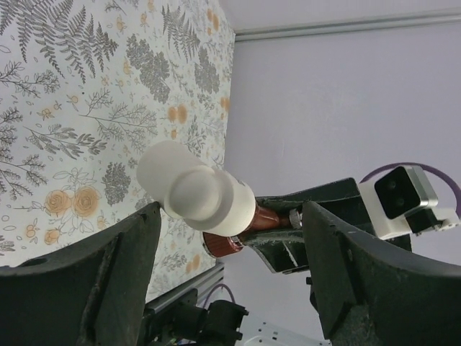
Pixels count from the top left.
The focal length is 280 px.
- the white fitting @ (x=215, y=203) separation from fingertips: 0.009 m
